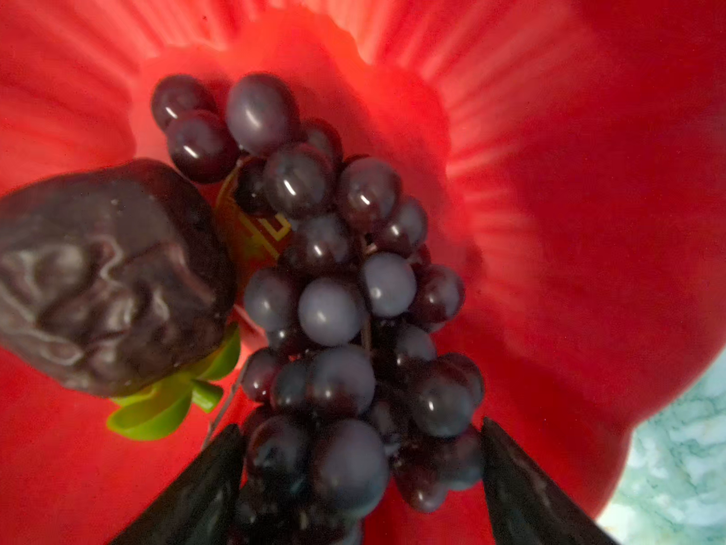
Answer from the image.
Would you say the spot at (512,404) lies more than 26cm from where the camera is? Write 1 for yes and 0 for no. 0
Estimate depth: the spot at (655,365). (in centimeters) It's roughly 9.3cm from the lens.
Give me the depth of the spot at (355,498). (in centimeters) Maybe 6.7cm.
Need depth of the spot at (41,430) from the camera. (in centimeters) It's 9.8cm away.
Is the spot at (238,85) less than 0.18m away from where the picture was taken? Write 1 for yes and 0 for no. 1
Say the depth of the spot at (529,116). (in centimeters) I'd estimate 9.8cm.
